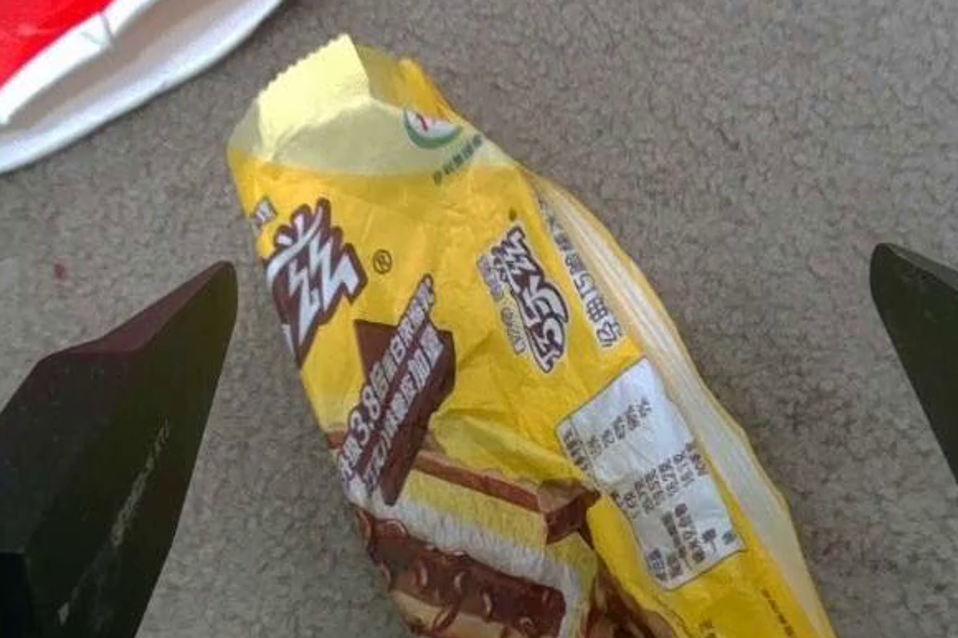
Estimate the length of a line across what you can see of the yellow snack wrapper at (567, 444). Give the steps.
Real size ≈ 7.2 cm
Opposite edges: (371, 557), (697, 371)
Size in pixels = √((697 − 371)² + (557 − 371)²) = 375 px
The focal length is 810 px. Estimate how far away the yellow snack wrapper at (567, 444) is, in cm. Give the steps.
Depth = focal length × real size / size in pixels = 810 × 7.2 / 375 = 15.6 cm
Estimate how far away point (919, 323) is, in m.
0.118
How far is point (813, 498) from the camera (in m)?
0.173
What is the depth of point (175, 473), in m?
0.108
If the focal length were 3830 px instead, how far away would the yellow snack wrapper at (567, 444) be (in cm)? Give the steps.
Depth = focal length × real size / size in pixels = 3830 × 7.2 / 375 = 73.5 cm
